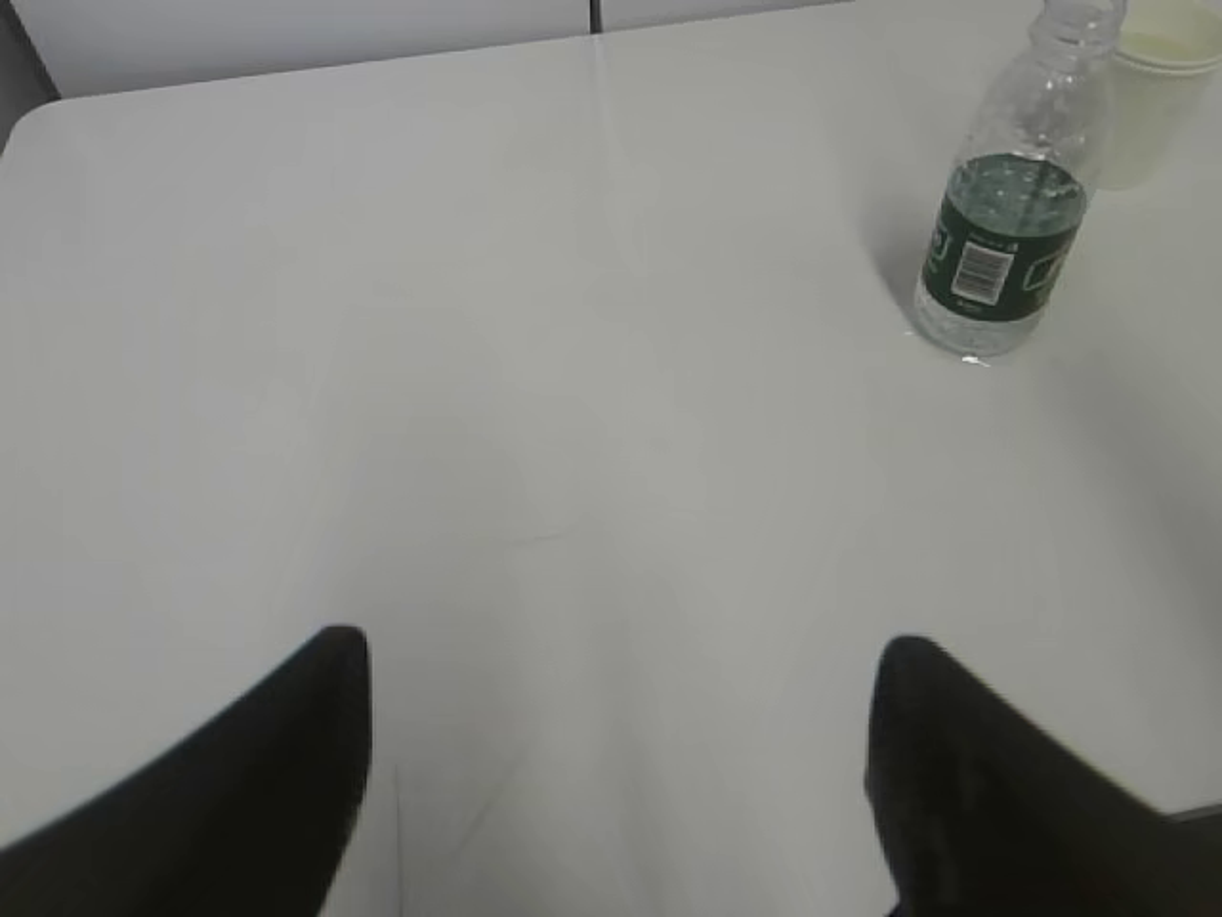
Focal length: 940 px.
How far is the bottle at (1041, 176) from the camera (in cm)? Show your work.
Actual size ≈ 5.9 cm
Edge pixels: (960, 147), (1091, 195)
Apparent size = √((1091 - 960)² + (195 - 147)²) = 140 px
Distance from the camera = focal length × actual size / apparent size = 940 × 5.9 / 140 = 39.6 cm
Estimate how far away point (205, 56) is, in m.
0.682
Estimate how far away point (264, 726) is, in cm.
9.1
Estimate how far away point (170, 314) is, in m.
0.513
